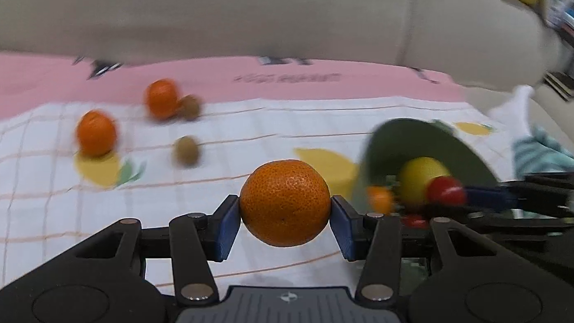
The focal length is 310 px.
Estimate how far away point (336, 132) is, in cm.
38.8
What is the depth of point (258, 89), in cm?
41.6
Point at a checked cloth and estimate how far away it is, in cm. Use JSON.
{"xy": [39, 205], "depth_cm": 21.1}
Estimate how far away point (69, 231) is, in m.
0.204
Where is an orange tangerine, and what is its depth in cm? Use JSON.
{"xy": [285, 203], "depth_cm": 13.1}
